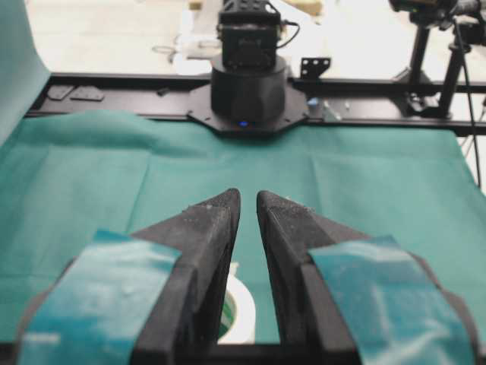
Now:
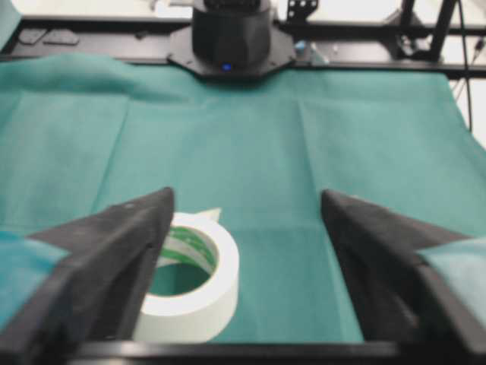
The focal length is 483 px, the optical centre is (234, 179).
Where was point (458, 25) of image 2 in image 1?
[463, 82]
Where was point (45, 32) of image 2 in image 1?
[73, 88]
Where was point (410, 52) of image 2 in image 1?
[419, 108]
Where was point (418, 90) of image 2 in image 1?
[427, 146]
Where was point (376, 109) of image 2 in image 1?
[387, 164]
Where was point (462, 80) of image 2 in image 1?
[470, 136]
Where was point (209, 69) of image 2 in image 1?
[226, 125]
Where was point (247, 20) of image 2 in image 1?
[263, 80]
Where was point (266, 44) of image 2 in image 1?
[280, 102]
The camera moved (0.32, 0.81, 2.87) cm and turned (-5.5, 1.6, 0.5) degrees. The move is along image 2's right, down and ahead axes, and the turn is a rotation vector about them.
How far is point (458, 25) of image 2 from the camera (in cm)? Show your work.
In image 1: (463, 82)
Lens distortion: small
With the camera's turn undone = (463, 82) rotated by (5.5, -1.6, -0.5) degrees = (451, 32)
Disparity in x = 451 - 458 = -7 px, too small to triangulate
Depth by eye ≈ 93.2 cm
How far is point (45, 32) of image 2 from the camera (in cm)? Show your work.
In image 1: (73, 88)
Lens distortion: small
With the camera's turn undone = (73, 88) rotated by (5.5, -1.6, -0.5) degrees = (53, 39)
Disparity in x = 53 - 45 = 8 px, too small to triangulate
Depth by eye ≈ 91.6 cm
